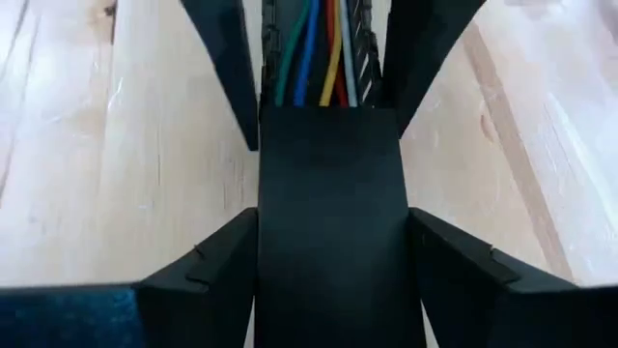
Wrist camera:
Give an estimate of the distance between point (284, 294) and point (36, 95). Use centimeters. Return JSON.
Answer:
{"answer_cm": 17.7}
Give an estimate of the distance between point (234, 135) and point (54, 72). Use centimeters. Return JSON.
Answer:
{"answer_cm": 10.8}
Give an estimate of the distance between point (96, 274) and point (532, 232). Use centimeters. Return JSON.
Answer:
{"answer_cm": 20.8}
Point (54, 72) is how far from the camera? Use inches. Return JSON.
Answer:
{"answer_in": 6.8}
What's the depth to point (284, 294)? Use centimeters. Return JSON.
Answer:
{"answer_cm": 8.6}
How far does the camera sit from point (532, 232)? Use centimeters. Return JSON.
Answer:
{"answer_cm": 15.8}
